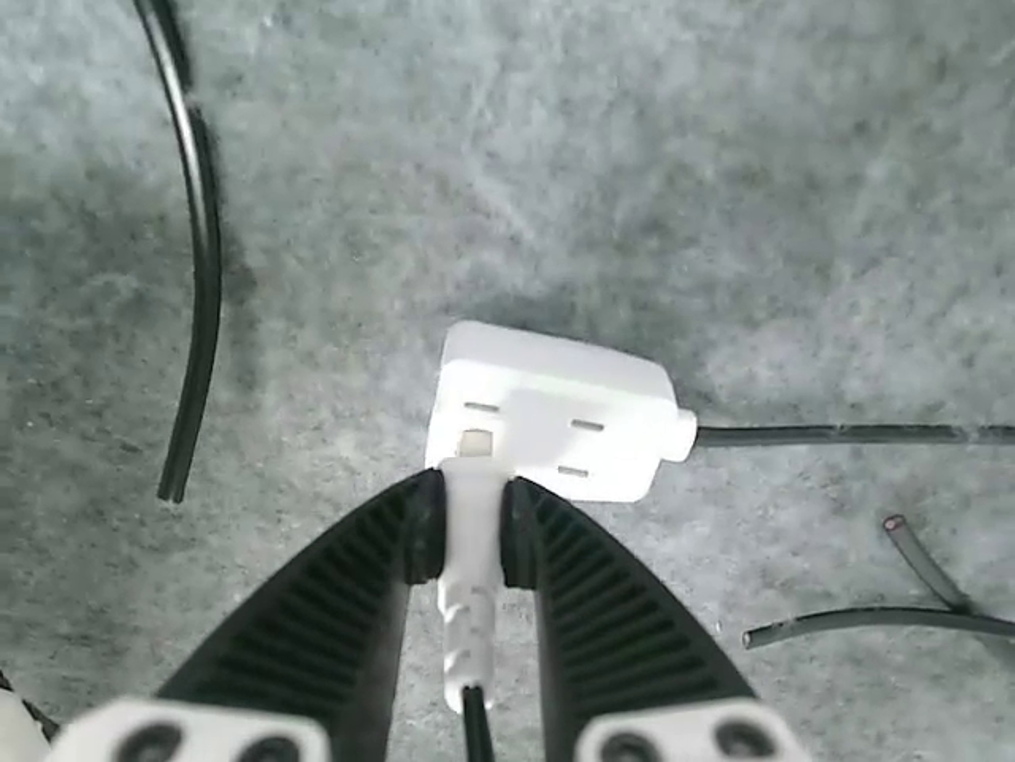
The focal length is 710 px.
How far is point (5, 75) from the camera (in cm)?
12.7
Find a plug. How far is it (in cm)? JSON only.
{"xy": [582, 419], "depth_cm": 14.2}
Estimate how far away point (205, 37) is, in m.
0.124
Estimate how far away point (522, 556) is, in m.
0.113
